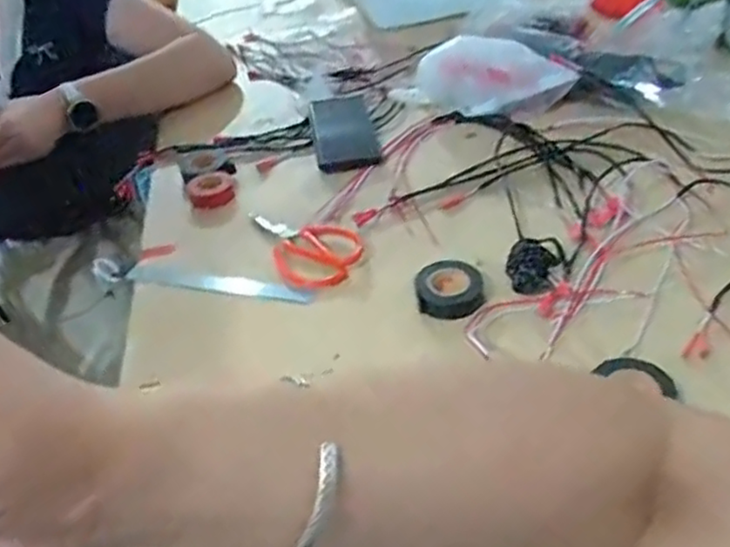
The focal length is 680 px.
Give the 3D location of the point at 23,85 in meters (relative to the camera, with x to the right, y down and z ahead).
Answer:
(-0.519, -0.286, 1.035)

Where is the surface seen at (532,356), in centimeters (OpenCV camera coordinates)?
(14.0, 6.9, 56.4)

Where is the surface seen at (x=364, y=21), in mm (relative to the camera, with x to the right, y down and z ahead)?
(-1, -464, 1235)

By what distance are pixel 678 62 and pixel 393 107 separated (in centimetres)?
40.5

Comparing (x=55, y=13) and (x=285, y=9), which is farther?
(x=285, y=9)

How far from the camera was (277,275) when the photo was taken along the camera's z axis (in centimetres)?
66.0

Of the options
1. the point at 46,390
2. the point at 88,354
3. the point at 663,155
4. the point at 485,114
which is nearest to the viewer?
the point at 46,390

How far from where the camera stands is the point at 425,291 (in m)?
0.593

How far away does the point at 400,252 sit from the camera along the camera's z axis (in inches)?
26.05

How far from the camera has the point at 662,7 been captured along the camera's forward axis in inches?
35.83

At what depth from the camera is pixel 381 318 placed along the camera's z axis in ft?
1.975

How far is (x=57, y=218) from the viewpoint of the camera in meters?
1.046

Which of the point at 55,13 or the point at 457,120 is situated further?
the point at 55,13

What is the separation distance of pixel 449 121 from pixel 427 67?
75mm

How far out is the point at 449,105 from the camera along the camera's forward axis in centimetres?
85.2

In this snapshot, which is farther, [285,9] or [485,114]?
[285,9]

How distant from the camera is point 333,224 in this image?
69.7 cm

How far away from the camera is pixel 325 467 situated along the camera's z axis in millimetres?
223

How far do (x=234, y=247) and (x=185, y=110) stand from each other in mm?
477

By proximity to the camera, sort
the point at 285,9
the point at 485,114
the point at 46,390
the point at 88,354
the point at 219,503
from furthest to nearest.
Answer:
the point at 285,9 → the point at 88,354 → the point at 485,114 → the point at 219,503 → the point at 46,390

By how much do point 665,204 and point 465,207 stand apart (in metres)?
0.195

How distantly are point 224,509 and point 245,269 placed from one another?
465 mm

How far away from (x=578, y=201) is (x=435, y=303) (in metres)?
0.220
